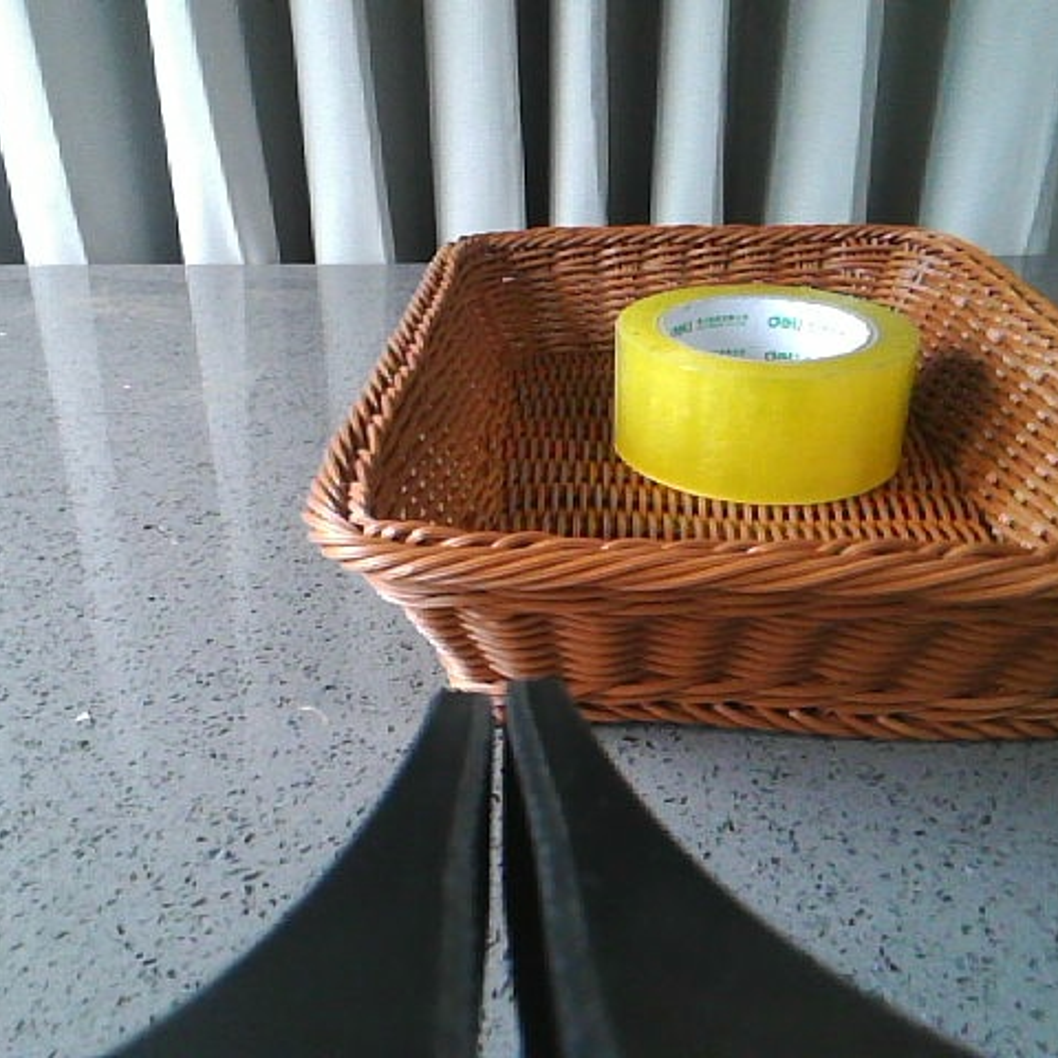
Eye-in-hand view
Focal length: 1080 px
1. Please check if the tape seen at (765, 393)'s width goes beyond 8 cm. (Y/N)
Y
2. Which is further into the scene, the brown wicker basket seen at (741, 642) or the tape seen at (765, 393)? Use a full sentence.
Between the brown wicker basket seen at (741, 642) and the tape seen at (765, 393), the object deeper in the scene is the tape.
